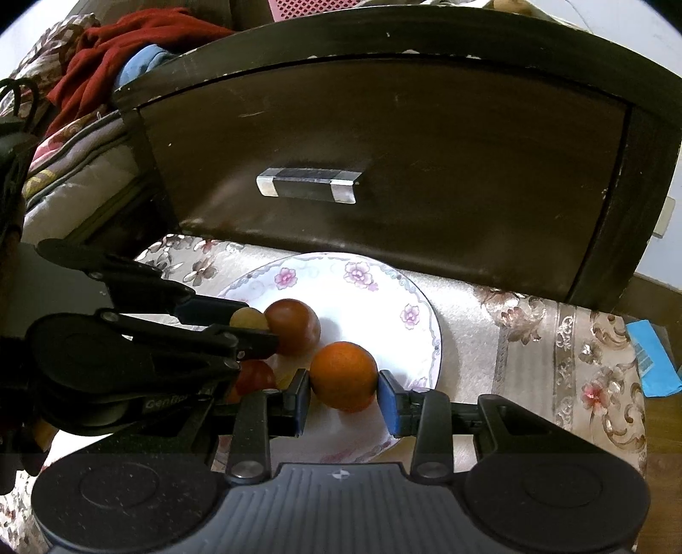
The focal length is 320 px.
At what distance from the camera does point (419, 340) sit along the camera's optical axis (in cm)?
19.8

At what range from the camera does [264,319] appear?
0.196m

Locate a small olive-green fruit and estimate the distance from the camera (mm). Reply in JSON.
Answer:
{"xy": [247, 318], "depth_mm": 185}

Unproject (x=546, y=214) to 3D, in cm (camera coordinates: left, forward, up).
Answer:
(-14.0, 18.0, 6.0)

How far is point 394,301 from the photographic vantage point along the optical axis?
228mm

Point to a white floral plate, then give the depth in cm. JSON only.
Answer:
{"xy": [384, 307], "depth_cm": 23.2}

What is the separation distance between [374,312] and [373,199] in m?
0.088

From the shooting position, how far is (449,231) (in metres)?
0.227

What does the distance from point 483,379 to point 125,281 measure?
225 mm

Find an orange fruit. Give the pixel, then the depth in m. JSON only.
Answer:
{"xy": [343, 375], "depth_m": 0.131}

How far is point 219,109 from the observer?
0.746 feet

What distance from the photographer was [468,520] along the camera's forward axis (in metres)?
0.041

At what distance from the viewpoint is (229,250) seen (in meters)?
0.326

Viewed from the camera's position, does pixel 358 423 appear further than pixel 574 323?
No

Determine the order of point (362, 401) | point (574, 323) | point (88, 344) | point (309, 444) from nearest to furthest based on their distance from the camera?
1. point (88, 344)
2. point (362, 401)
3. point (309, 444)
4. point (574, 323)

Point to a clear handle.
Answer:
(306, 186)

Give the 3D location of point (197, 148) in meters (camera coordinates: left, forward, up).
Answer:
(0.149, 0.270, 0.155)

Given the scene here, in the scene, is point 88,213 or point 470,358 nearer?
point 470,358

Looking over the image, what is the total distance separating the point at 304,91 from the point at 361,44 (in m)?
0.059

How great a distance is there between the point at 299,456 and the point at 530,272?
210 mm

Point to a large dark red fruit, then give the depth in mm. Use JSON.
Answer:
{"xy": [294, 326], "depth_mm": 203}

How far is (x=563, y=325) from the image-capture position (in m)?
0.205

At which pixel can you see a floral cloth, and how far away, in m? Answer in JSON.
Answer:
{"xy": [554, 341], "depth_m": 0.201}
